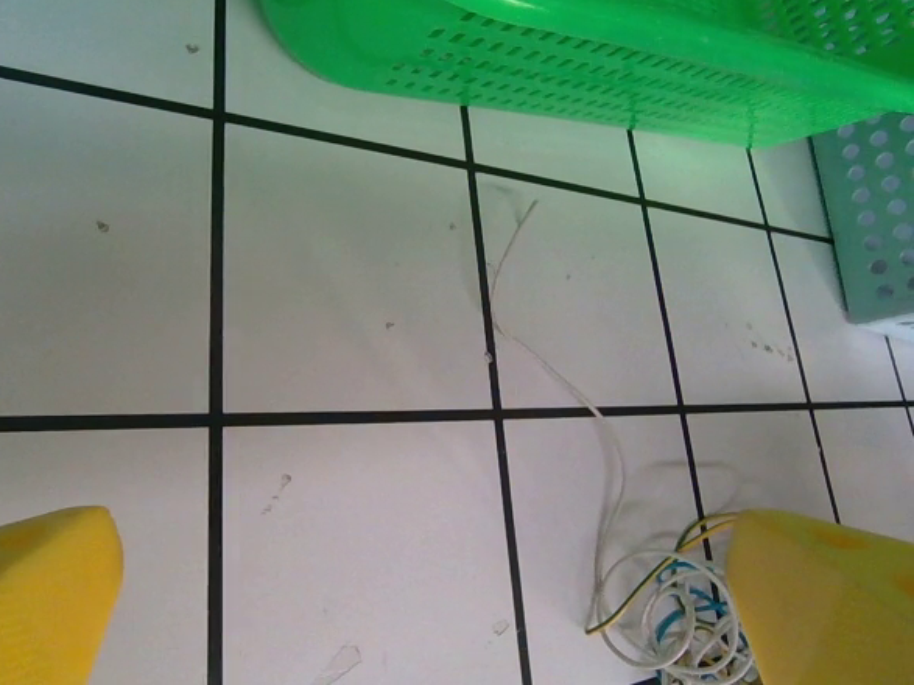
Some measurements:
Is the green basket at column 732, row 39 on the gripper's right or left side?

Right

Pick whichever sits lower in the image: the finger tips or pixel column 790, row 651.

Pixel column 790, row 651

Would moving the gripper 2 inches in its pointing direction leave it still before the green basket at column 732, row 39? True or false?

True

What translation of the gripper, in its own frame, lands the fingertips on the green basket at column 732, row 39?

3.9 inches right, 2.5 inches up, 5.6 inches forward

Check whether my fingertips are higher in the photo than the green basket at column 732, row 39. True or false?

False

